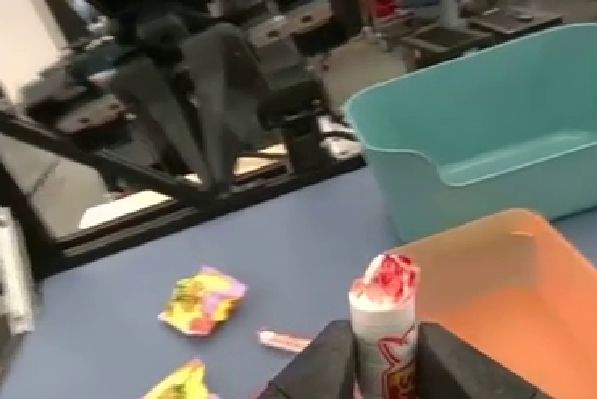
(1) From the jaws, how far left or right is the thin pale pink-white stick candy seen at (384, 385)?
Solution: Left 2 millimeters.
